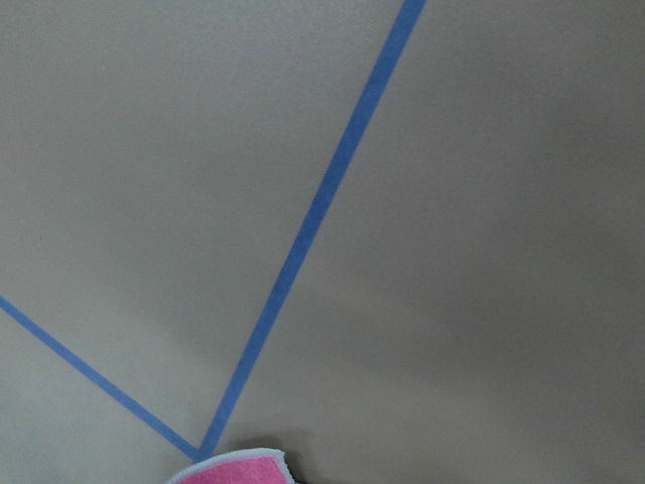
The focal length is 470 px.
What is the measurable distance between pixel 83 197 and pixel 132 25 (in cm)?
12.1

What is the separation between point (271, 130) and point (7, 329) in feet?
0.948

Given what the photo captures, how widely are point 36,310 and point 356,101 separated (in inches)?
11.70

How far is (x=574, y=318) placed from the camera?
0.743 ft

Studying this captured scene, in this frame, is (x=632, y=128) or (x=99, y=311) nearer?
(x=632, y=128)

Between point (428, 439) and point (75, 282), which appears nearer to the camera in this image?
point (428, 439)

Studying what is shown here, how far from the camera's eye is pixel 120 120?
30.4 centimetres

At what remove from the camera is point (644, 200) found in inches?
8.20

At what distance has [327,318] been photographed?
274mm

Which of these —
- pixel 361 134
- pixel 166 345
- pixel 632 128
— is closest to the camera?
pixel 632 128

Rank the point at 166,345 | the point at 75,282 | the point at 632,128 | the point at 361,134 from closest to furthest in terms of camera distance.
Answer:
the point at 632,128, the point at 361,134, the point at 166,345, the point at 75,282

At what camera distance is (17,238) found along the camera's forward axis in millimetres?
357

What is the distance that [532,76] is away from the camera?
21.6 centimetres

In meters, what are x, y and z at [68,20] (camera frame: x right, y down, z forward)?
(-0.168, -0.145, 0.306)

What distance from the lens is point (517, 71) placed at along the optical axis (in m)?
0.218

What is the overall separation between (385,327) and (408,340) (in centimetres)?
1.4

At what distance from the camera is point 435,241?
244mm

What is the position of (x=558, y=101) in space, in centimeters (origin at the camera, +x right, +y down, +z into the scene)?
(10.9, -6.4, 21.4)

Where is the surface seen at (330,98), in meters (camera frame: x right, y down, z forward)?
(0.004, -0.077, 0.252)

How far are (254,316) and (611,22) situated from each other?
0.783ft

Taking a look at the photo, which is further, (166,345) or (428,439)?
(166,345)

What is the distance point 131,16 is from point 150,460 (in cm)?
30.7

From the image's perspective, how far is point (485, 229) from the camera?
0.235 metres
